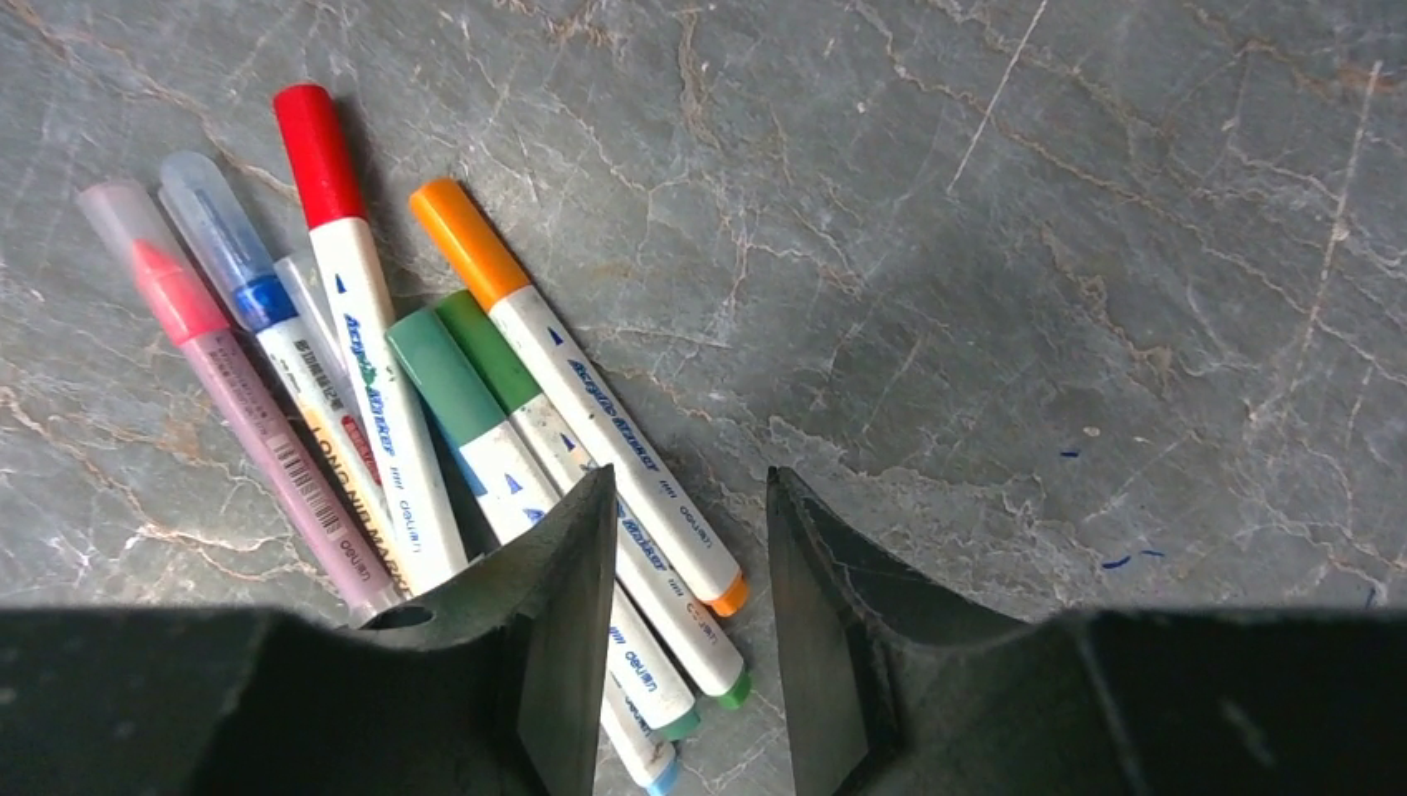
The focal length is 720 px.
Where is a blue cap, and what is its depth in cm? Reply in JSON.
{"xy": [198, 198], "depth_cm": 16.3}
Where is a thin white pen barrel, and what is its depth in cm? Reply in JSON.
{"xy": [535, 332], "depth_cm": 16.4}
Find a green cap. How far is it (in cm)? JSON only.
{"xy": [510, 382], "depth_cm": 16.5}
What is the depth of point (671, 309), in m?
0.170
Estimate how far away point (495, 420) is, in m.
0.162
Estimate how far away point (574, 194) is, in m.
0.166
